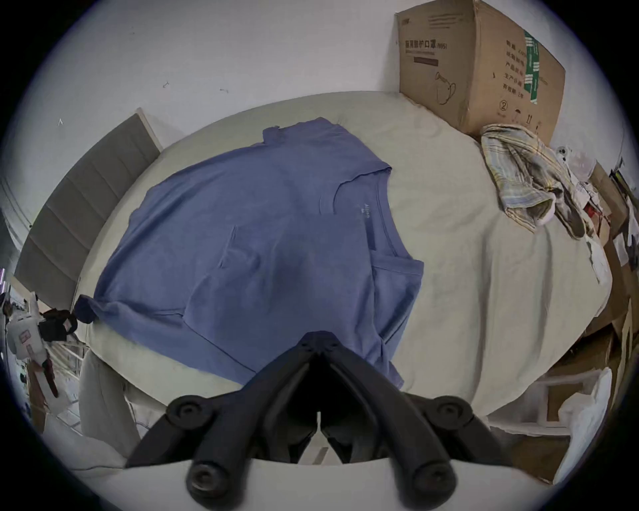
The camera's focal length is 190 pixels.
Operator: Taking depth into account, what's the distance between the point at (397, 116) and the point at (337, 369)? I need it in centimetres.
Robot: roughly 63.4 cm
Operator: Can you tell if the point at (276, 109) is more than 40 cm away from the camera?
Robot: yes
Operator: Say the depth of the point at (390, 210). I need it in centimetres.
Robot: roughly 23.5 cm
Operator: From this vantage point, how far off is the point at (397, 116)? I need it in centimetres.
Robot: roughly 43.7 cm
